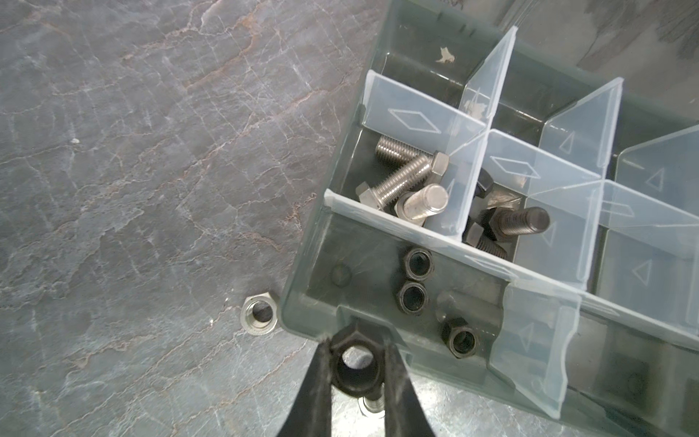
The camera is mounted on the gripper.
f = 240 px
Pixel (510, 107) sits 19.6 centimeters from the camera.
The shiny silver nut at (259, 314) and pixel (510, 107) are 23.9 centimeters apart.
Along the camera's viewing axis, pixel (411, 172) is 15.4 centimeters out.
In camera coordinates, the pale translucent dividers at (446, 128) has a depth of 14.7 centimeters.
